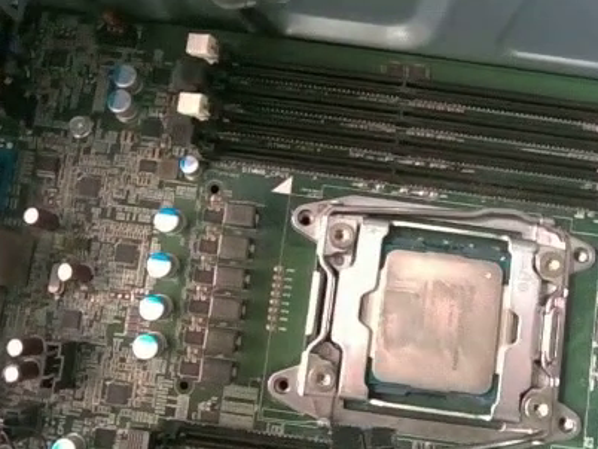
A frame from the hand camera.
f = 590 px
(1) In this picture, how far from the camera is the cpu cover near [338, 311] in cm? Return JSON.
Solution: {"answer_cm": 19.1}
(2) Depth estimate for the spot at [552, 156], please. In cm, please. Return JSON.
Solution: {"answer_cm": 19.7}
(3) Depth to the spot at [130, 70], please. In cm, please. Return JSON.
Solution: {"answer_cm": 20.0}
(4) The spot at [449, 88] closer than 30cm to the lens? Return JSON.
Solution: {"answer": true}
